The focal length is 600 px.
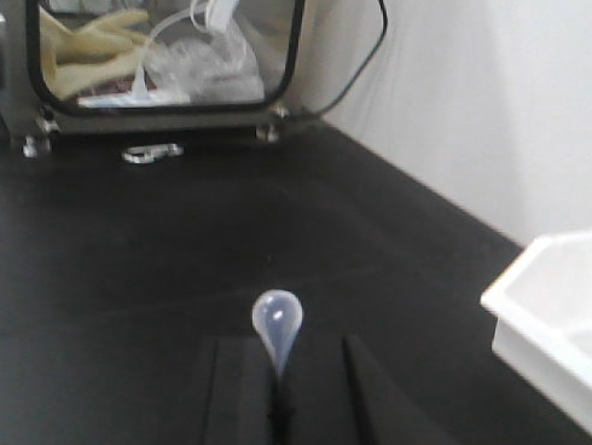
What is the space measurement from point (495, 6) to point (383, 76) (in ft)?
0.809

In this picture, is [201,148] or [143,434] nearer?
[143,434]

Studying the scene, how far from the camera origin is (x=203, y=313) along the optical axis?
21.87 inches

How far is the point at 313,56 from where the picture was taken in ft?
3.973

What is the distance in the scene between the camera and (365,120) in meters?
1.083

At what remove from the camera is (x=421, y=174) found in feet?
3.192

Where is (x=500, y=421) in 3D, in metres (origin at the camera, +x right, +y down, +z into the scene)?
(0.166, 0.162, 0.493)

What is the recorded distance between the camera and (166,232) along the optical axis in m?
0.683

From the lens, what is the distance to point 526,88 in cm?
78.8

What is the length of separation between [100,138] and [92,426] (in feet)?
1.888

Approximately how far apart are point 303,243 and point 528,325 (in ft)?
0.911

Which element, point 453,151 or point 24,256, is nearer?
point 24,256

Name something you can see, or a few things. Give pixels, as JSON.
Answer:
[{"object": "transparent chemical", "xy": [279, 321]}]

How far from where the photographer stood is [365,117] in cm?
108.2

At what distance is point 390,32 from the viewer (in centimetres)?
100.5

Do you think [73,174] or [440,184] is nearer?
[73,174]

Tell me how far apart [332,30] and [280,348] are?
43.87 inches

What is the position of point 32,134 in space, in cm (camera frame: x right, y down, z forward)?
(-35.0, -11.6, 78.5)
